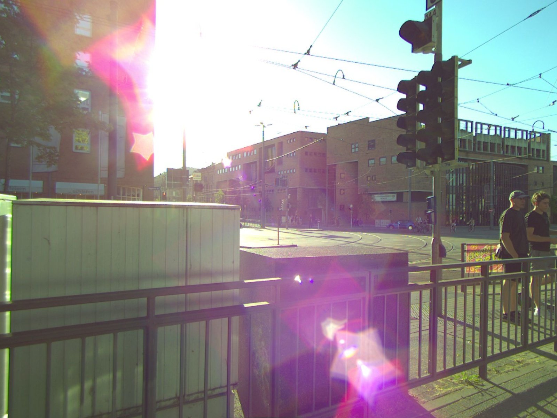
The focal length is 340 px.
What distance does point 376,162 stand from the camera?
224 feet

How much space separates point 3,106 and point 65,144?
1459cm

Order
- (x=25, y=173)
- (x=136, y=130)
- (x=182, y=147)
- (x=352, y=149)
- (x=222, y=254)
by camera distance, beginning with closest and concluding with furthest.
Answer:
(x=222, y=254)
(x=25, y=173)
(x=136, y=130)
(x=182, y=147)
(x=352, y=149)

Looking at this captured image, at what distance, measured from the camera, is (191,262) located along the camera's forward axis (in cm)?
1100

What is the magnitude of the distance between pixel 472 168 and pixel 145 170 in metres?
61.7

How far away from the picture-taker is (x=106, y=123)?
13.8m

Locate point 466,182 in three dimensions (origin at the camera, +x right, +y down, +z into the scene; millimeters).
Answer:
(35407, -4763, 66011)

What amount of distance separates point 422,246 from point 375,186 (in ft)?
172

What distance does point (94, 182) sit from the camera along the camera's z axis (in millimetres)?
25076

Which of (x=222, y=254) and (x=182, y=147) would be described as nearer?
(x=222, y=254)

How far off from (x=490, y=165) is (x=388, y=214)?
2156 cm

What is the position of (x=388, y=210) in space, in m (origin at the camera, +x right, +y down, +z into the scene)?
(20.94, 0.25, 65.97)

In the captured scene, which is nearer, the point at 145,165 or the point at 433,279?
the point at 433,279

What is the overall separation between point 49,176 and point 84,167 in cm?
225

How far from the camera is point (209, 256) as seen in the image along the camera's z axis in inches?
487

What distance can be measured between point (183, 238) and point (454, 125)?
21265 mm

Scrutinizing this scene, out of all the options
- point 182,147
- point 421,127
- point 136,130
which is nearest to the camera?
point 421,127

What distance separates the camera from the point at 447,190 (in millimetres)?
66366

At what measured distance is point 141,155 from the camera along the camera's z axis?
88.2 feet

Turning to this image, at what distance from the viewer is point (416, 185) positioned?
207 feet

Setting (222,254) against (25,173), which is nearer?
(222,254)

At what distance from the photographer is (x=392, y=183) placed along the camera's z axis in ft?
215

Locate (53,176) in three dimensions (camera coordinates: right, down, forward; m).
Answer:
(-16.01, -2.23, 23.82)
